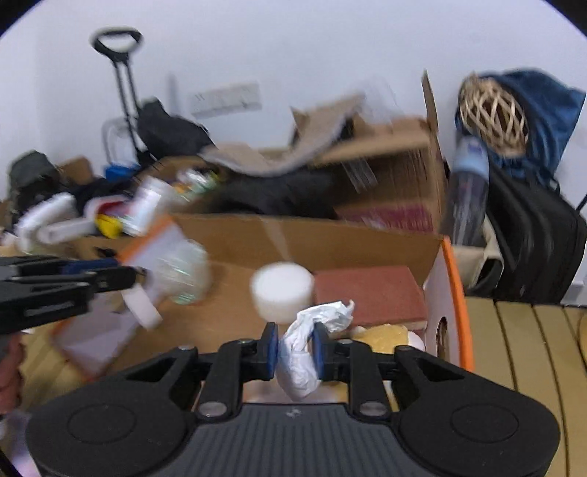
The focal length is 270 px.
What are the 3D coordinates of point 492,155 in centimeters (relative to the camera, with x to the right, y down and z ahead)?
(45.0, -24.8, 46.3)

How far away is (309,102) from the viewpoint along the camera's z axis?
678 millimetres

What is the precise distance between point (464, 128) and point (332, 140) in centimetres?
39.5

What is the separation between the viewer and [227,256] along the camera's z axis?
328mm

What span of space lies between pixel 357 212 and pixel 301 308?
233 millimetres

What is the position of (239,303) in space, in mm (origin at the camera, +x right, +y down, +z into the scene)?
(-58, 41, 285)

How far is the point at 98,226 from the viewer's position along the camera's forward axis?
1.174 feet

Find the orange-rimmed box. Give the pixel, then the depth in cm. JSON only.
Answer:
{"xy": [453, 293], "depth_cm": 17.9}

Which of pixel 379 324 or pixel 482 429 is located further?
pixel 379 324

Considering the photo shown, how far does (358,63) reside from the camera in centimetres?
56.9

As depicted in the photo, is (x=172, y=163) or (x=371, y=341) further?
(x=172, y=163)

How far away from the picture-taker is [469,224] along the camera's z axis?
1.076ft

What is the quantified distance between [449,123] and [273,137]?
52.3cm

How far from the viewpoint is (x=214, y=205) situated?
1.311 feet

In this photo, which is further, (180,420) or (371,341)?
(371,341)

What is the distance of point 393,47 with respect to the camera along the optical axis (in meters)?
0.511

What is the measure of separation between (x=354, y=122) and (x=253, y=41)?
16.80 inches

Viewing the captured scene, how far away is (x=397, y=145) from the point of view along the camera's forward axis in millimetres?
303
